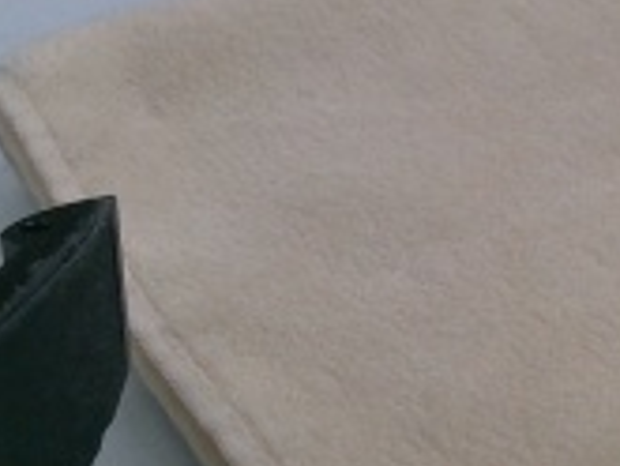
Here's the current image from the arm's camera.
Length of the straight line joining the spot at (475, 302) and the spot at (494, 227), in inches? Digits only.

0.8

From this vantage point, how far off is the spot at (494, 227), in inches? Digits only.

7.5

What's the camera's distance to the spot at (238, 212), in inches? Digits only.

7.4

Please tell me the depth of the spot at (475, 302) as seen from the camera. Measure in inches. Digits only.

7.0

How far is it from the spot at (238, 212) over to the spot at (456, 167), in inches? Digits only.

2.2

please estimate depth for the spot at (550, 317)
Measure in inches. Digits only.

6.9

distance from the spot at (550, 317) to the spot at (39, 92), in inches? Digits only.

5.1

